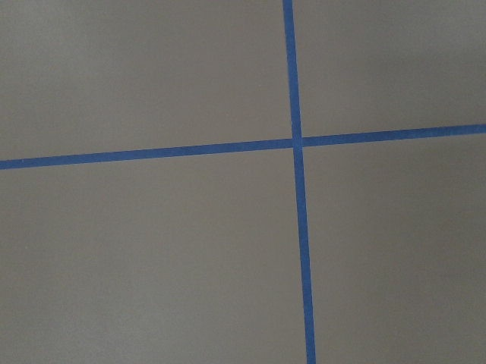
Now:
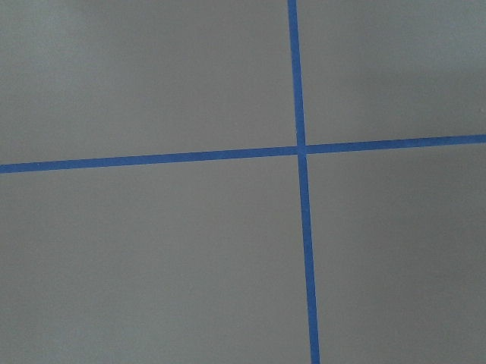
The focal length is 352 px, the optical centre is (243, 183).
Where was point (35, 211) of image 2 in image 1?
[22, 209]
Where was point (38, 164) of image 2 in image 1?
[23, 161]
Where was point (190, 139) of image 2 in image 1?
[178, 132]
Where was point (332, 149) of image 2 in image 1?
[330, 141]
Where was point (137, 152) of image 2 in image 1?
[124, 147]
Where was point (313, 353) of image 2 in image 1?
[309, 352]
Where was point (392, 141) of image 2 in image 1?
[395, 132]
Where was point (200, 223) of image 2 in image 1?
[191, 220]
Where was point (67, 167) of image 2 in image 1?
[53, 163]
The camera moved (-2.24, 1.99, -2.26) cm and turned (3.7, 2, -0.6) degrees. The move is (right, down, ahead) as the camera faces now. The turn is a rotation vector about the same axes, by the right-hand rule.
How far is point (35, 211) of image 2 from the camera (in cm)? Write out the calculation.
Match in image 1: (22, 209)
Lens distortion: small
Without the rotation = (22, 209) rotated by (-3.7, -2, 0.6) degrees = (2, 230)
Shift in x = 2 - 35 = -33 px
Pixels from centre = 2 - 243 = -241 px
Depth = (focal length * move right - pixels from centre * move ahead) / shift = (352 * (-2.24) - (-241) * (-2.26)) / (-33) = (-788.48 - 544.66) / (-33) = -1333.14 / (-33) = 40.4 cm
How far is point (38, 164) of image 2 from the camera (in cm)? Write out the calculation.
Match in image 1: (23, 161)
Lens distortion: small
Without the rotation = (23, 161) rotated by (-3.7, -2, 0.6) degrees = (6, 181)
Shift in x = 6 - 38 = -32 px
Pixels from centre = 6 - 243 = -237 px
Depth = (focal length * move right - pixels from centre * move ahead) / shift = (352 * (-2.24) - (-237) * (-2.26)) / (-32) = (-788.48 - 535.62) / (-32) = -1324.1 / (-32) = 41.4 cm
